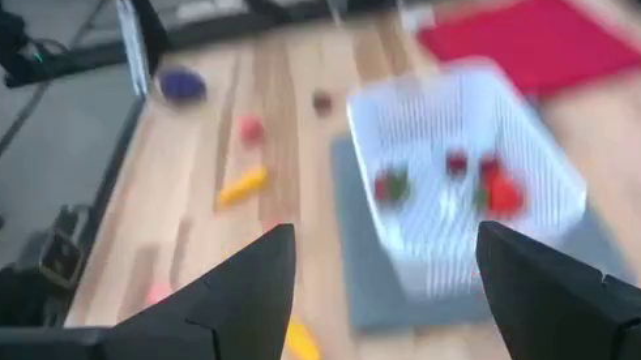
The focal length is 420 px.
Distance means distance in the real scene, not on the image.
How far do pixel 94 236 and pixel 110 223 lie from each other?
0.021 meters

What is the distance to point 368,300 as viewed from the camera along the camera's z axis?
0.353m

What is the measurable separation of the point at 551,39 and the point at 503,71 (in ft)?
0.308

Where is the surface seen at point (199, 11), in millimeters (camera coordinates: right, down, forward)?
(-227, -318, 799)

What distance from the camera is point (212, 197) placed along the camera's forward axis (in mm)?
485

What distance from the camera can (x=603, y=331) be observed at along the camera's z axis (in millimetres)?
60

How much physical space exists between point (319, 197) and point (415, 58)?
0.267 metres

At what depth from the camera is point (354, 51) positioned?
62.4 centimetres

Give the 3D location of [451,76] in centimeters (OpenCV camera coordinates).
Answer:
(13.0, -10.3, 41.1)

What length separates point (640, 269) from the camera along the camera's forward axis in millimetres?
326

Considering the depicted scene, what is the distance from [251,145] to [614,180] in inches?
15.59

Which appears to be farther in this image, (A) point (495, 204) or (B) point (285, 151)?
(B) point (285, 151)

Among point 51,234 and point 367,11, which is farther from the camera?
point 367,11

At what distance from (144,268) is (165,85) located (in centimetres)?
28.0

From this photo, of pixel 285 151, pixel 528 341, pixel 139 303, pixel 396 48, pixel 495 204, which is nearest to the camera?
pixel 528 341

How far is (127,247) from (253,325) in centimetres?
43.8

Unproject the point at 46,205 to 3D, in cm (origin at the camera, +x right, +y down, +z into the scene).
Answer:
(-115.4, 10.6, 185.6)

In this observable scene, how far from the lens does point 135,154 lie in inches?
22.44

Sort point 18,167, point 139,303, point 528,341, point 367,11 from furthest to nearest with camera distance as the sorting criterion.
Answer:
point 18,167, point 367,11, point 139,303, point 528,341

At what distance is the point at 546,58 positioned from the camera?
20.19 inches

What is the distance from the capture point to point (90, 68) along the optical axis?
75.1 centimetres

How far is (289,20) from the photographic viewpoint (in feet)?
2.337

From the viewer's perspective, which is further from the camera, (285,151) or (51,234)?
(285,151)
